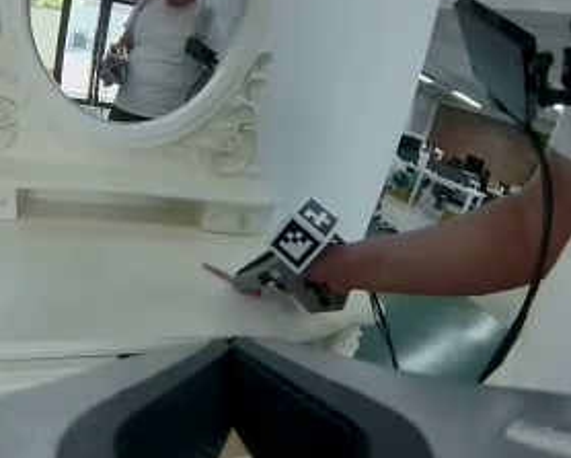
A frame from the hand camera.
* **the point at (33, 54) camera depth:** 43.3 centimeters
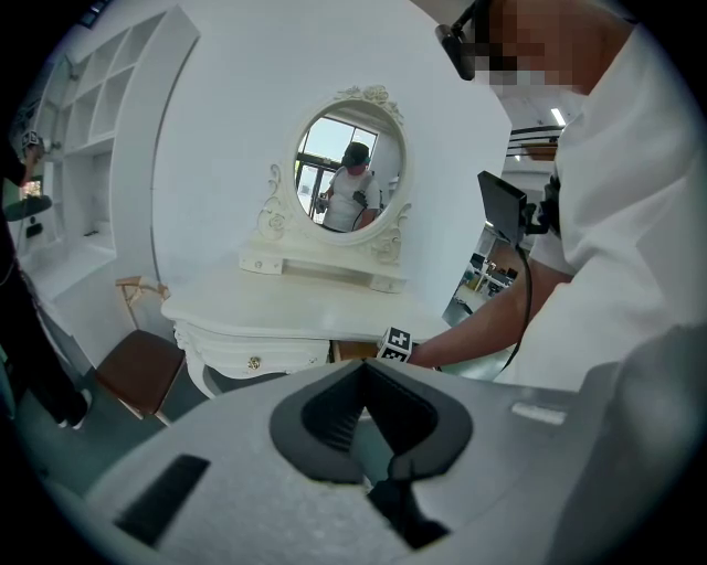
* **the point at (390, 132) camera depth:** 64.9 centimeters
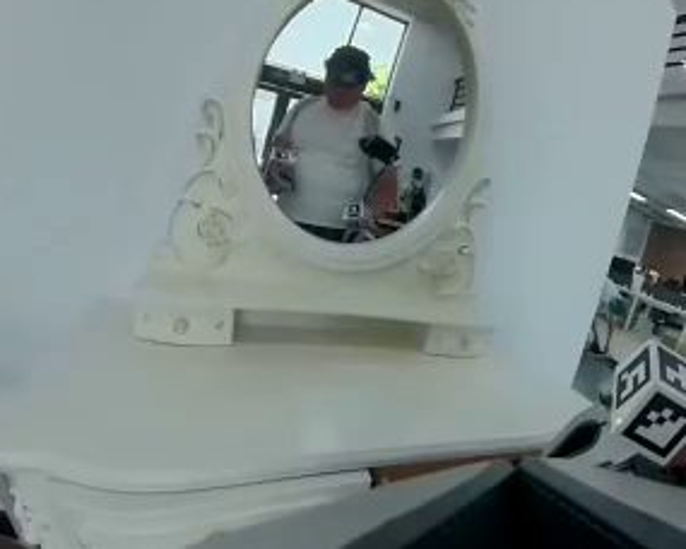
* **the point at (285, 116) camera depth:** 82.2 centimeters
